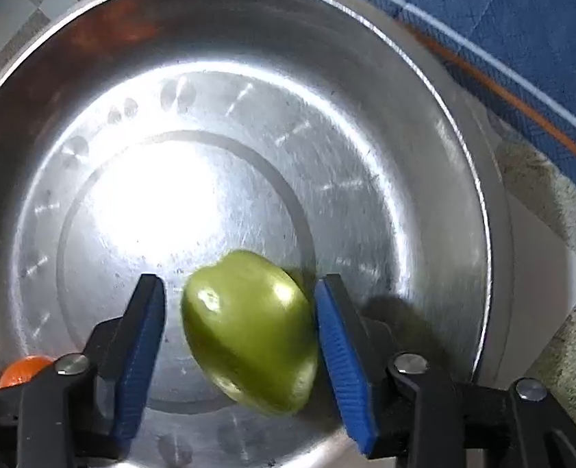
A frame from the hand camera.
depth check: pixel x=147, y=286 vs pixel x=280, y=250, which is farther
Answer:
pixel x=280, y=250
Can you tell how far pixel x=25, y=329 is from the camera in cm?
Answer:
~16.7 centimetres
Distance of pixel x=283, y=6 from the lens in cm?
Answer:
~13.3 centimetres
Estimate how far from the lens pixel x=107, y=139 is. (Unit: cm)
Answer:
~17.0 centimetres
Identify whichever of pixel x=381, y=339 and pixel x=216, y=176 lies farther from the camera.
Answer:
pixel x=216, y=176
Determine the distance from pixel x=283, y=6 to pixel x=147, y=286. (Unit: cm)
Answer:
~10.5 centimetres
